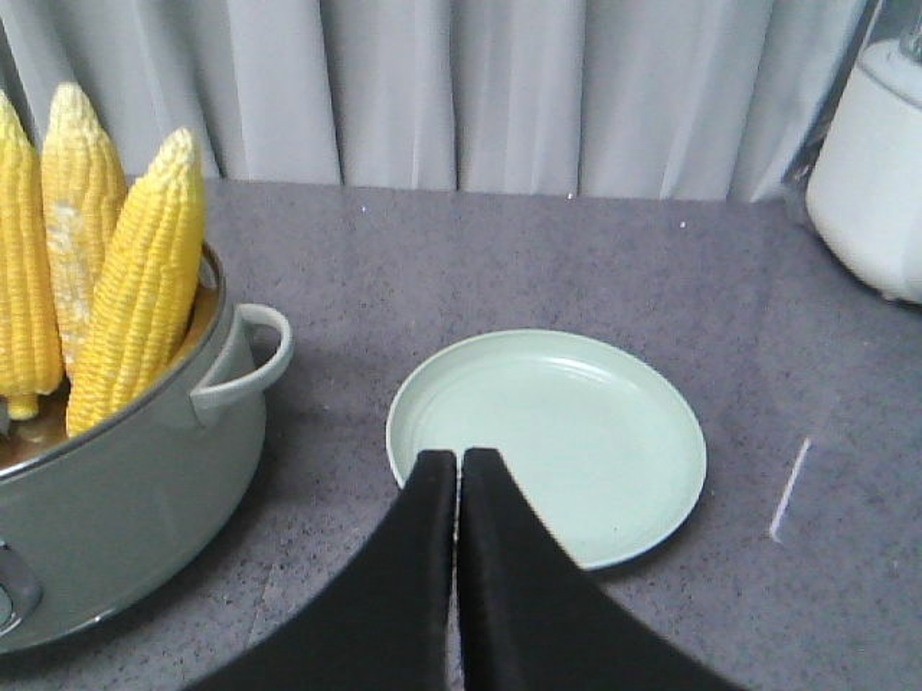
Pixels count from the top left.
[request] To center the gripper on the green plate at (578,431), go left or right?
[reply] right
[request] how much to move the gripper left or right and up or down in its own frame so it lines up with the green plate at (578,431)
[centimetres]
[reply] right 8.0 centimeters, down 16.9 centimeters
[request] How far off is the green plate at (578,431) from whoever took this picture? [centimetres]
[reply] approximately 47.8 centimeters
